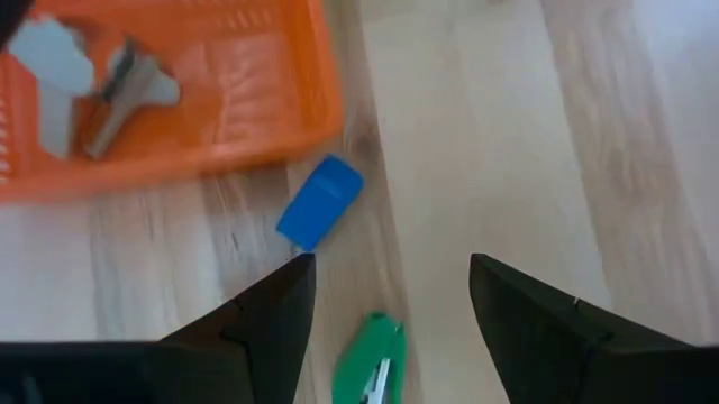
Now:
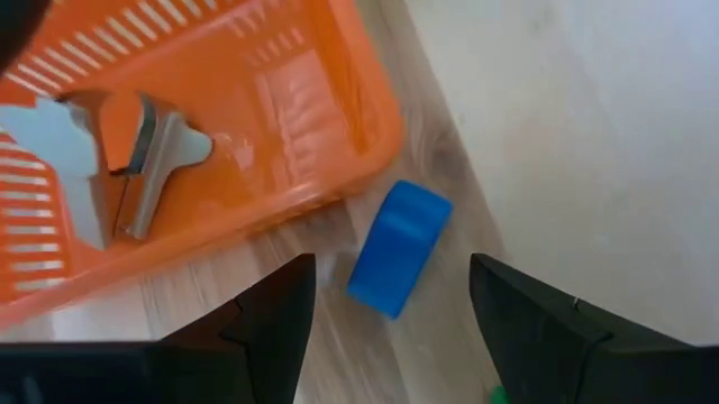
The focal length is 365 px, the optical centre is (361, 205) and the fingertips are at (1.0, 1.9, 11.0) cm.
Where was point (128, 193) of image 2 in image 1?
[95, 117]
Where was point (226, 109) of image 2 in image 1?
[196, 63]
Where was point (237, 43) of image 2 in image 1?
[212, 6]
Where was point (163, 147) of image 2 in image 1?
[135, 84]
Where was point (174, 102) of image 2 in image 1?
[151, 46]
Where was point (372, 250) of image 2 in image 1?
[301, 203]
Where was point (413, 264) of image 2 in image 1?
[330, 217]
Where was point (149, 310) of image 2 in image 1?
[93, 221]
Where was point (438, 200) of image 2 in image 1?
[356, 175]
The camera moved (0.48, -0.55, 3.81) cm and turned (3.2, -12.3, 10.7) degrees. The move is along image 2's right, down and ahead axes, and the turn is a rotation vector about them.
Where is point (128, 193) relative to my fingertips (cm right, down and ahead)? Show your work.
Same point in image 1: (95, 117)
Lens distortion: small
With the camera's turn undone = (95, 117) rotated by (-3.2, 12.3, -10.7) degrees = (193, 185)
Parallax in x = 193 - 128 = 65 px
Pixels from centre = 193 - 361 = -168 px
Depth = (focal length * move right - pixels from centre * move ahead) / parallax = (365 * 0.48 - (-168) * 3.81) / 65 = (175.2 - (-640.08)) / 65 = 815.28 / 65 = 12.5 cm
Right of the camera = (x - centre x) * depth / focal length = (128 - 361) * 12.5 / 365 = -8.0 cm
Down from the camera = (y - centre y) * depth / focal length = (193 - 205) * 12.5 / 365 = -0.4 cm
Offset = (right, down, depth) - fingertips = (-8.0, -0.4, 12.5) - (1.0, 1.9, 11.0) = (-9.0, -2.3, 1.5) cm
Is that point where the fingertips would close? no
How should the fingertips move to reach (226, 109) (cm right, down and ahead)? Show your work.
Same point in image 1: (196, 63)
Lens distortion: small
With the camera's turn undone = (196, 63) rotated by (-3.2, 12.3, -10.7) degrees = (266, 118)
Parallax in x = 266 - 226 = 40 px
Pixels from centre = 266 - 361 = -95 px
Depth = (focal length * move right - pixels from centre * move ahead) / parallax = (365 * 0.48 - (-95) * 3.81) / 40 = (175.2 - (-361.95)) / 40 = 537.15 / 40 = 13.4 cm
Right of the camera = (x - centre x) * depth / focal length = (226 - 361) * 13.4 / 365 = -5.0 cm
Down from the camera = (y - centre y) * depth / focal length = (109 - 205) * 13.4 / 365 = -3.5 cm
Offset = (right, down, depth) - fingertips = (-5.0, -3.5, 13.4) - (1.0, 1.9, 11.0) = (-6.0, -5.4, 2.4) cm
Is that point where the fingertips would close? no
